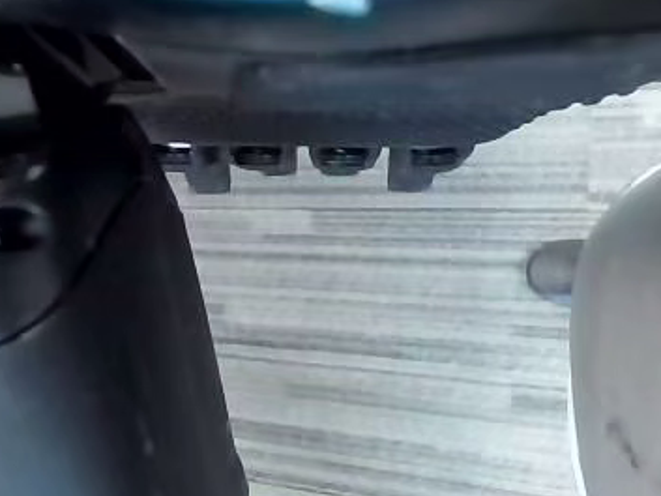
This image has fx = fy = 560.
Q: As seen in the photo, which lies farther from the camera: the spot at pixel (x=485, y=116) or the spot at pixel (x=289, y=276)? Answer in a sentence.
A: Of the spot at pixel (x=485, y=116) and the spot at pixel (x=289, y=276), the more remote from the camera is the spot at pixel (x=289, y=276).
Q: Looking at this photo, what's the depth of the spot at pixel (x=654, y=287) in inches? No need to be exact. Answer in a sentence.
A: The depth at the spot at pixel (x=654, y=287) is 3 inches.
Q: Give me the depth of the spot at pixel (x=349, y=483). Use inches. No need to be exact. Answer in a sentence.
A: In camera coordinates, the spot at pixel (x=349, y=483) has a depth of 25 inches.
Q: Determine the distance from the spot at pixel (x=349, y=483) to the spot at pixel (x=485, y=116). Use inches. No need to be exact. Answer in a sentence.
A: The spot at pixel (x=349, y=483) and the spot at pixel (x=485, y=116) are 24 inches apart.
Q: Looking at this photo, what's the depth of the spot at pixel (x=538, y=161) in inches? No need to be exact. Answer in a sentence.
A: In camera coordinates, the spot at pixel (x=538, y=161) has a depth of 24 inches.
Q: Distance of the spot at pixel (x=504, y=169) from the lens in inches? No need to be exact. Answer in a sentence.
A: The range from the camera to the spot at pixel (x=504, y=169) is 24 inches.
